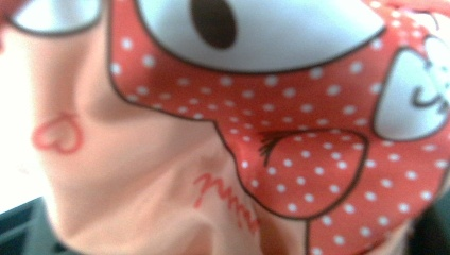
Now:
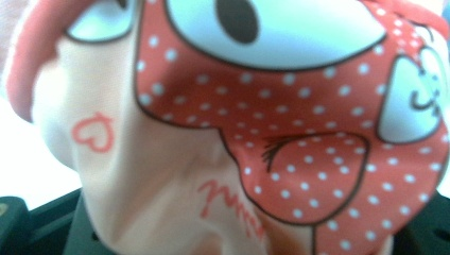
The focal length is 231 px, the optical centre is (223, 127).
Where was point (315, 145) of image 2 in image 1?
moved
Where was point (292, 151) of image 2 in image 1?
moved
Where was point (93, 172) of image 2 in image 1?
moved
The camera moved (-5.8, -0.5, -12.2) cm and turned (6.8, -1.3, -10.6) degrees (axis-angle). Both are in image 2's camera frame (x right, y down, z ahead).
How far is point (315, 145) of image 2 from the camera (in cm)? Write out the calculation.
Same point in image 1: it moved, so can't triangulate
Depth ≈ 5.8 cm
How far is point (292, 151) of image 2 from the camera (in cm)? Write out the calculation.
Same point in image 1: it moved, so can't triangulate
Depth ≈ 5.9 cm
